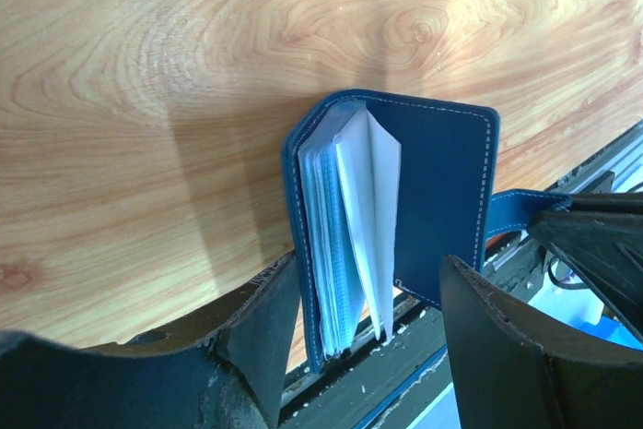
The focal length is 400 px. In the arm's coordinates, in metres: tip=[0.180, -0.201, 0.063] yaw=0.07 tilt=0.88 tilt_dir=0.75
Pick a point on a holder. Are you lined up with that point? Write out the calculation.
Holder: at (436, 182)
Where the gripper would land if lowered straight down: (364, 258)
Gap right in the image ≈ 0.036 m
Gap up in the image ≈ 0.024 m
Image right, in the arm's axes = (cos(yaw), sin(yaw)) = (cos(0.07), sin(0.07)) = (0.998, 0.070)
Image up, in the arm's axes = (-sin(yaw), cos(yaw)) = (-0.070, 0.998)
Move = gap right · image right + gap up · image up = 0.036 · (0.998, 0.070) + 0.024 · (-0.070, 0.998) = (0.034, 0.026) m
Goal = tip + move = (0.180, -0.201) + (0.034, 0.026) = (0.214, -0.175) m
Distance to move = √(0.034² + 0.026²) = 0.043 m
Lined up (within 0.02 m)? 0.043 ≥ 0.02, so no
